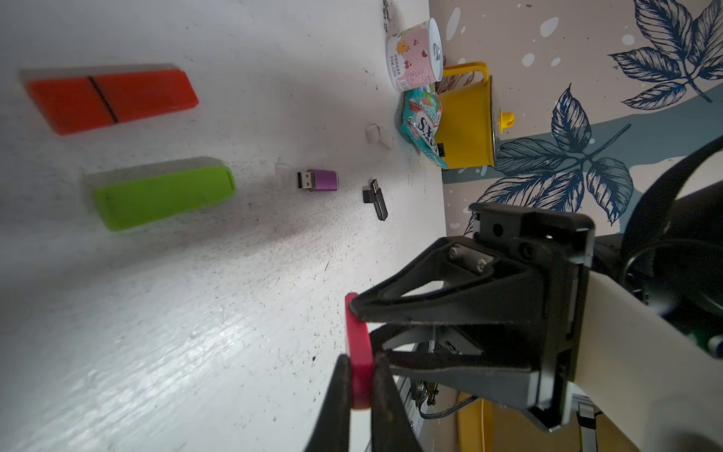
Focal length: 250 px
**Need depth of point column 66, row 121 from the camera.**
0.091 m.

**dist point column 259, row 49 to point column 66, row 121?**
0.118 m.

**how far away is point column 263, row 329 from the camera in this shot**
0.169 m.

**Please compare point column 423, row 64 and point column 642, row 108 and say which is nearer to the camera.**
Point column 423, row 64.

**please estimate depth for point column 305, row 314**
0.204 m.

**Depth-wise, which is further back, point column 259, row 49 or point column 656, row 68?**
Point column 656, row 68.

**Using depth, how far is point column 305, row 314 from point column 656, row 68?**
0.719 m.

